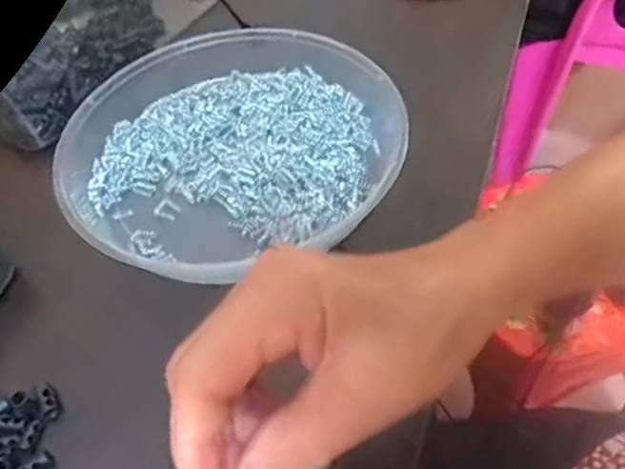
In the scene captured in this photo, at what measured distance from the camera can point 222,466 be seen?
0.624ft

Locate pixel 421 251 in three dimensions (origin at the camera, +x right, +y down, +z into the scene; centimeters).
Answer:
(4.1, 0.6, 21.7)

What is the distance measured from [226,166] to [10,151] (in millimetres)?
172

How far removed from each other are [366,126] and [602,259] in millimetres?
216

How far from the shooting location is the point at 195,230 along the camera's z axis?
386 mm

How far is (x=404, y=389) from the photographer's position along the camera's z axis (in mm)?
179

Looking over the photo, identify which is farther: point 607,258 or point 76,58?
point 76,58

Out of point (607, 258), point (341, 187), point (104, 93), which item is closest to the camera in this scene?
point (607, 258)

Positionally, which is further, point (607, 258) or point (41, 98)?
point (41, 98)

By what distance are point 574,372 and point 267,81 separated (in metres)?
0.481

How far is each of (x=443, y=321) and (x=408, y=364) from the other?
0.019 m

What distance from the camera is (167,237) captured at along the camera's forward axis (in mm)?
384

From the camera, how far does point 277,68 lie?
47.2 centimetres

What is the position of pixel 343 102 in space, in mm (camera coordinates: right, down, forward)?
(24, -101, 444)

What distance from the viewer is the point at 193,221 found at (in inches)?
15.41

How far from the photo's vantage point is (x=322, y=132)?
42.7cm

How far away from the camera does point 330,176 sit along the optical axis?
40.0 cm

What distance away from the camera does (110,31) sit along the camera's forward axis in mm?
539

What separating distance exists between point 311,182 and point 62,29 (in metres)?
0.328

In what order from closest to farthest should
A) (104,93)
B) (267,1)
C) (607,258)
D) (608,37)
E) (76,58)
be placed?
(607,258) → (104,93) → (76,58) → (267,1) → (608,37)

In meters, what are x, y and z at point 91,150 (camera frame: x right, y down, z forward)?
(-0.164, -0.063, 0.430)

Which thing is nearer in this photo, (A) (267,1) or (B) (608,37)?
(A) (267,1)

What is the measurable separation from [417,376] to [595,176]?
0.135 metres
